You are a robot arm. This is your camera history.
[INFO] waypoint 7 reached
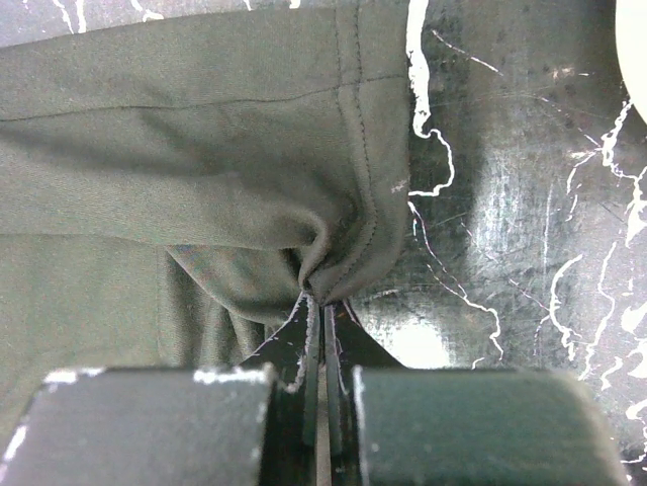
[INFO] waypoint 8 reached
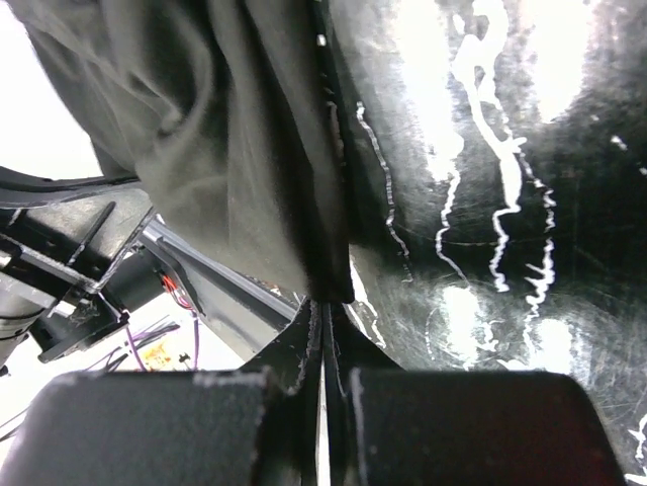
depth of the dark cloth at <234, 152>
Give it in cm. ~13.6 centimetres
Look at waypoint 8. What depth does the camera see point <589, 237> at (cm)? ~7.6 centimetres
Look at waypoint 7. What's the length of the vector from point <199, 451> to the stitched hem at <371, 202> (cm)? ~11.2 centimetres
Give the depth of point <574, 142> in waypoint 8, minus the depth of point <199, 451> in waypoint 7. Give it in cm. 3.7 centimetres
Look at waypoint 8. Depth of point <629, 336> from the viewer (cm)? ~8.1 centimetres
